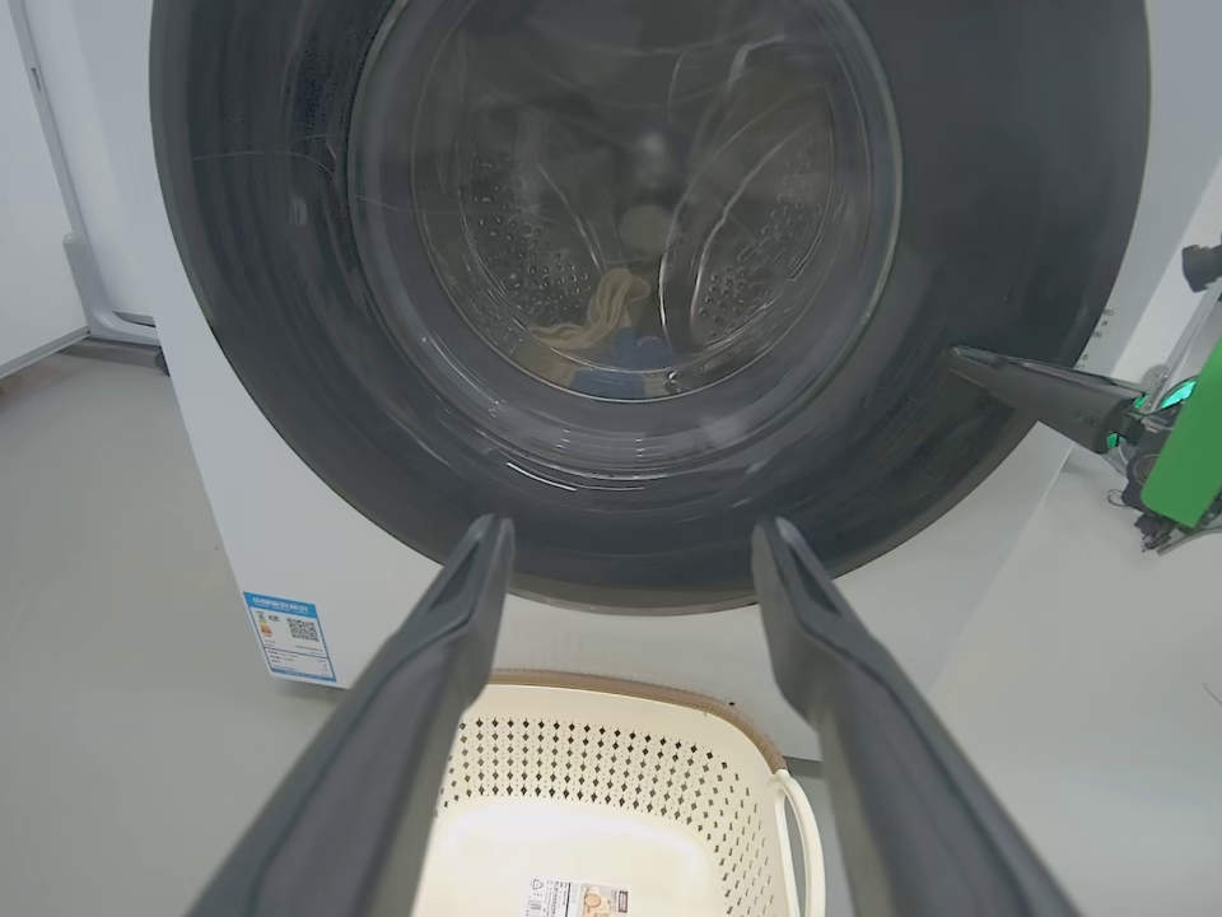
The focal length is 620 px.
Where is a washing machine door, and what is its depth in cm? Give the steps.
Pixel: (264, 319)
Opposite edges: (203, 307), (1102, 307)
Apparent size = 1102 − 203 = 899 px
Real size ≈ 46.3 cm
Distance from the camera = focal length × real size ÷ apparent size = 620 × 46.3 ÷ 899 = 31.9 cm
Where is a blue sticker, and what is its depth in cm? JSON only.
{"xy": [290, 634], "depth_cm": 55.9}
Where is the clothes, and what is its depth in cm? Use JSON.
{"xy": [595, 325], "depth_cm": 41.9}
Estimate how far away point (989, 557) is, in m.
0.425
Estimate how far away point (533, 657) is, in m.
0.534
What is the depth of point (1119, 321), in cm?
33.0
